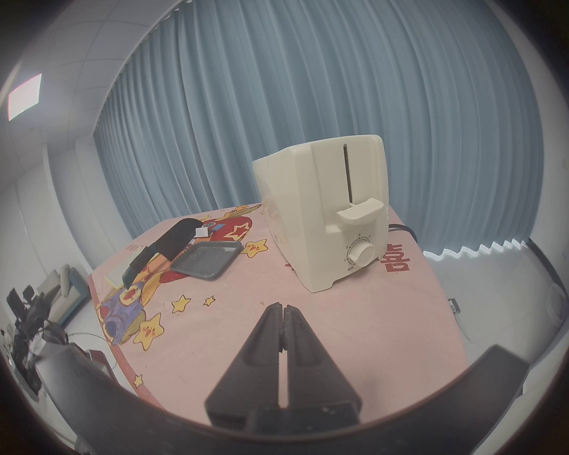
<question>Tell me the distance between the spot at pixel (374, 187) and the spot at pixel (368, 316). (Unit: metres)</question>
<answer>0.138m</answer>
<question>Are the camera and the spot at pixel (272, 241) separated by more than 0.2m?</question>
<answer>yep</answer>
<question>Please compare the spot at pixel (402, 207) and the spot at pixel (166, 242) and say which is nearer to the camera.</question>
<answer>the spot at pixel (166, 242)</answer>
